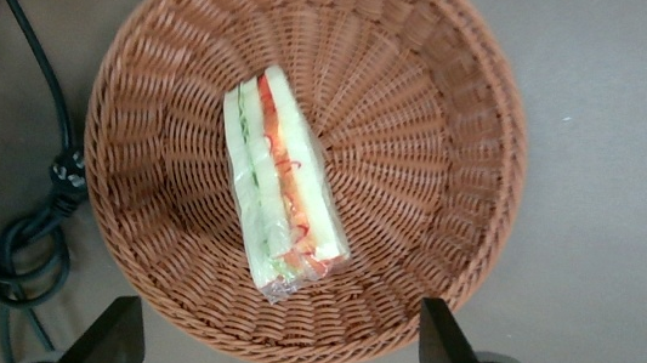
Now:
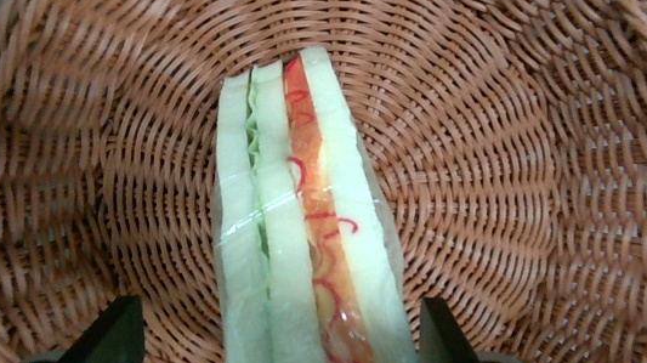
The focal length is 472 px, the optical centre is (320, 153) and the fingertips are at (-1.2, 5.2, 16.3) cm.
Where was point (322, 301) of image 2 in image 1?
[286, 203]
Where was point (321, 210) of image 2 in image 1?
[282, 159]
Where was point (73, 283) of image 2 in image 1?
[161, 227]
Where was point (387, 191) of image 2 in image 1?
[334, 144]
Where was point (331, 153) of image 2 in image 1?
[285, 128]
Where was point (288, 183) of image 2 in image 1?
[264, 148]
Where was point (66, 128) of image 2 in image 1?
[140, 138]
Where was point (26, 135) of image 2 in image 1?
[120, 146]
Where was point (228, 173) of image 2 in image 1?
[233, 148]
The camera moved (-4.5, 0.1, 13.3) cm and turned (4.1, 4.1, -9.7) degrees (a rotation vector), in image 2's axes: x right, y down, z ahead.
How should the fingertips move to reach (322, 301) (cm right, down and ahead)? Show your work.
In image 1: (286, 203)
Lens distortion: small
With the camera's turn undone = (286, 203) rotated by (-4.1, -4.1, 9.7) degrees = (240, 228)
Disparity in x = 240 − 322 = -82 px
Pixels from centre = 240 − 320 = -80 px
Depth = (focal length × move right − pixels from centre × move ahead) / disparity = (472 × (-4.5) − (-80) × 13.3) / (-82) = (-2124 − (-1064)) / (-82) = -1060 / (-82) = 12.9 cm
Right of the camera = (x − centre x) × depth / focal length = (322 − 320) × 12.9 / 472 = 0.1 cm
Down from the camera = (y − centre y) × depth / focal length = (301 − 153) × 12.9 / 472 = 4.0 cm
Offset = (right, down, depth) − fingertips = (0.1, 4.0, 12.9) − (-1.2, 5.2, 16.3) = (1.3, -1.2, -3.4) cm
Between the fingers? maybe
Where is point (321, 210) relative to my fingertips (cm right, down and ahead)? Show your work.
In image 1: (282, 159)
Lens distortion: small
With the camera's turn undone = (282, 159) rotated by (-4.1, -4.1, 9.7) degrees = (244, 183)
Disparity in x = 244 − 321 = -77 px
Pixels from centre = 244 − 320 = -76 px
Depth = (focal length × move right − pixels from centre × move ahead) / disparity = (472 × (-4.5) − (-76) × 13.3) / (-77) = (-2124 − (-1010.8)) / (-77) = -1113.2 / (-77) = 14.5 cm
Right of the camera = (x − centre x) × depth / focal length = (321 − 320) × 14.5 / 472 = 0.0 cm
Down from the camera = (y − centre y) × depth / focal length = (210 − 153) × 14.5 / 472 = 1.8 cm
Offset = (right, down, depth) − fingertips = (0.0, 1.8, 14.5) − (-1.2, 5.2, 16.3) = (1.2, -3.4, -1.8) cm
Between the fingers? no
